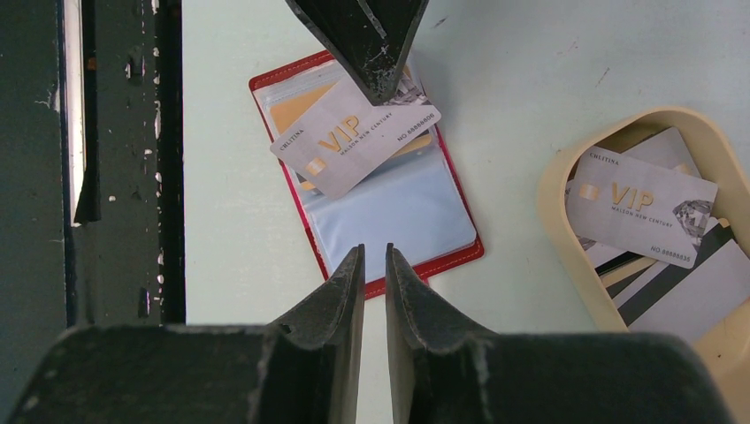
**If the pale VIP card near <639, 205> were dragged vertically to the bottom of the photo, would the bottom-left quarter contain it?**
no

**Should someone behind the camera, looking the same way, grab the pale VIP card near <639, 205> with their right or left hand if they want to reach across their body?**
left

**If I poke the beige tray near <723, 348> on its right side, will it slide toward the centre of the photo?**
yes

